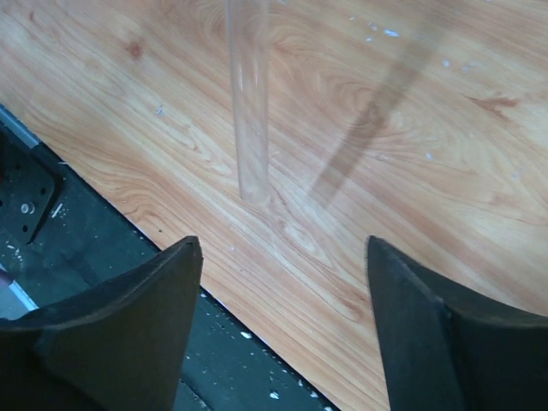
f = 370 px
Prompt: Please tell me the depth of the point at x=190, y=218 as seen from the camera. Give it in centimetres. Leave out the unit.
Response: 27.4

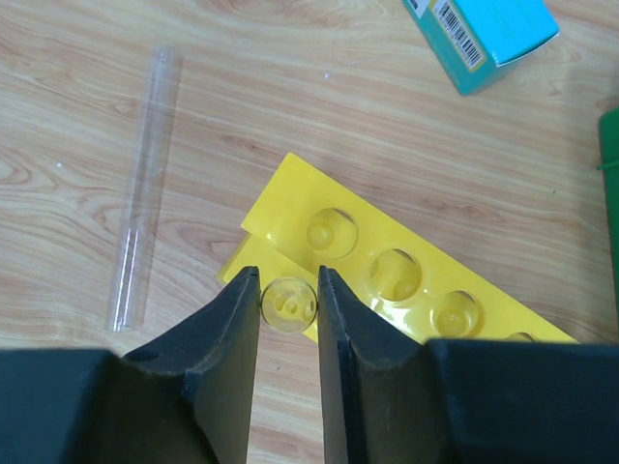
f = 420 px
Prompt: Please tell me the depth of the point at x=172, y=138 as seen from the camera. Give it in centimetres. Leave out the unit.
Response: 26.2

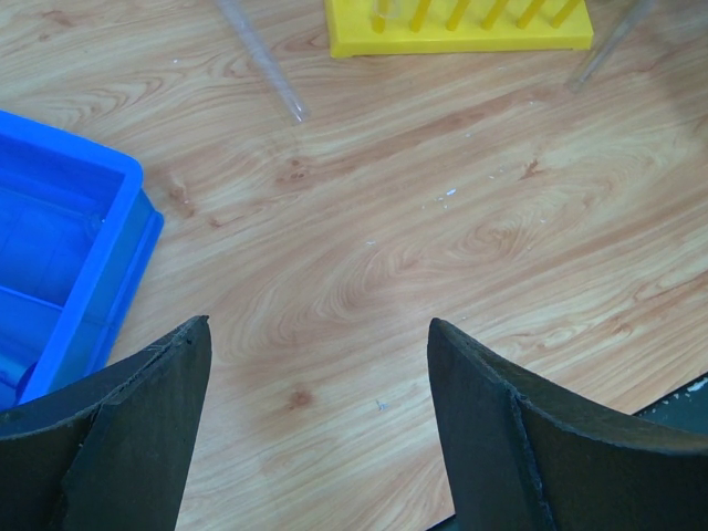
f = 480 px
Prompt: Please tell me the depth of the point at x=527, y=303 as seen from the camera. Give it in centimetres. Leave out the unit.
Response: 37.7

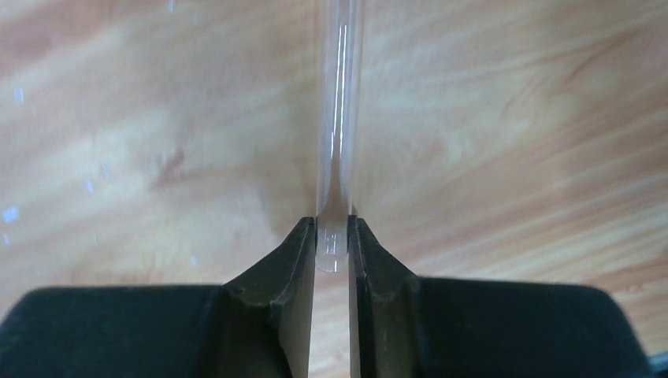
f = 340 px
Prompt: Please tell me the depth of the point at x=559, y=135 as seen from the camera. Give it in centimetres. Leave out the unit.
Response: 14.2

